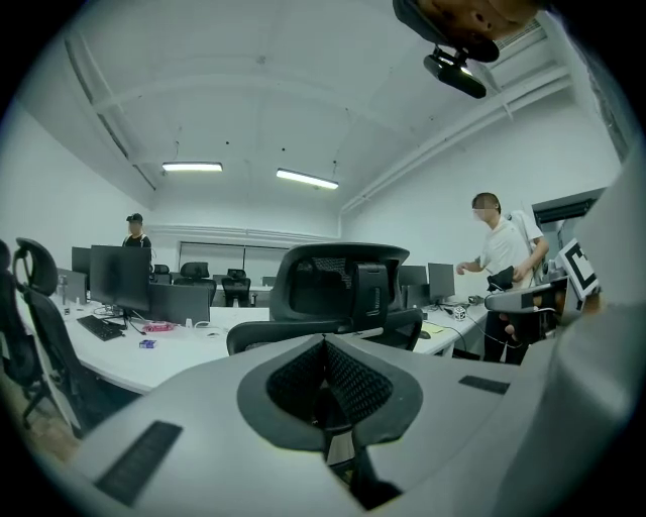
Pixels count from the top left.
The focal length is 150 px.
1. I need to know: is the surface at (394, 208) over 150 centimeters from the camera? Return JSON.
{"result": true}
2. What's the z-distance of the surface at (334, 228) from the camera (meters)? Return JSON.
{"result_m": 4.340}
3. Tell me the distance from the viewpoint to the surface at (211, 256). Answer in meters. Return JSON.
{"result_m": 3.470}
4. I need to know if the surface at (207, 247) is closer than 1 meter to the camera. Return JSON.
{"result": false}
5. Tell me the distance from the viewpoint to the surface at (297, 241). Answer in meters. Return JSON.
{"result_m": 3.928}
